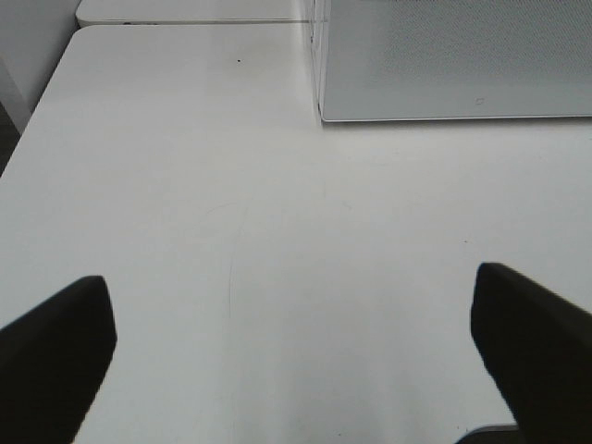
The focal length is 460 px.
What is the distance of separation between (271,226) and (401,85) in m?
0.214

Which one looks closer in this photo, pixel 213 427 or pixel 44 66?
pixel 213 427

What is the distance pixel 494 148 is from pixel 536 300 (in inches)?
18.48

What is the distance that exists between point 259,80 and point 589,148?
406 mm

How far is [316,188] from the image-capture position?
0.485 m

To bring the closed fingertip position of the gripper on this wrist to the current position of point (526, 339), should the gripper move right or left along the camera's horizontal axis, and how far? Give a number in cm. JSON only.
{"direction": "right", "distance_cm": 5.0}

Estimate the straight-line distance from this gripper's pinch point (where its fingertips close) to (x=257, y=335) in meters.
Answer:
0.270

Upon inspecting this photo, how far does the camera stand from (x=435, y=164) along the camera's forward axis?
50.8 cm

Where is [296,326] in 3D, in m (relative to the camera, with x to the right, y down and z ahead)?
(0.002, 0.105, 0.382)

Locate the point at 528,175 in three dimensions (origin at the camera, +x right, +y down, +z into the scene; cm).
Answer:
(25.2, -2.8, 49.6)

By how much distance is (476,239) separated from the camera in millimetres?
441

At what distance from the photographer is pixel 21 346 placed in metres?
0.085

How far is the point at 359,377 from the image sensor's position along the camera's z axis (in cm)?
35.5

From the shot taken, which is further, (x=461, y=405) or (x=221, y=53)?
(x=221, y=53)

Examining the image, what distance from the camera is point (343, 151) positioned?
0.523 metres

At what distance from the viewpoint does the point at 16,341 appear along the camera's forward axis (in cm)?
8.6

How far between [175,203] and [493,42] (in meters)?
0.364

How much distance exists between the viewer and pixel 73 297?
103 millimetres

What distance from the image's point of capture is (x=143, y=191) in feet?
1.581

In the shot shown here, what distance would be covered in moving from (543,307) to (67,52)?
0.716 m

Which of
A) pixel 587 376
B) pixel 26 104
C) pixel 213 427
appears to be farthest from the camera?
pixel 26 104

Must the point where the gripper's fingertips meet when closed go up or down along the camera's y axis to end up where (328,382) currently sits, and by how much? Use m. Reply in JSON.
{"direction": "down", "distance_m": 0.107}

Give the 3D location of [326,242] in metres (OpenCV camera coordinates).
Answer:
(0.031, 0.040, 0.438)

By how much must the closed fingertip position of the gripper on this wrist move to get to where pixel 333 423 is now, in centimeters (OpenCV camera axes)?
(2.8, 12.9, 21.2)

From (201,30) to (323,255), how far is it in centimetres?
44.3

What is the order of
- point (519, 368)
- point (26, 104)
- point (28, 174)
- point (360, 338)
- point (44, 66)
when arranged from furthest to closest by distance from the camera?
point (44, 66)
point (26, 104)
point (28, 174)
point (360, 338)
point (519, 368)

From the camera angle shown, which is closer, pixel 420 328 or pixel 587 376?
pixel 587 376
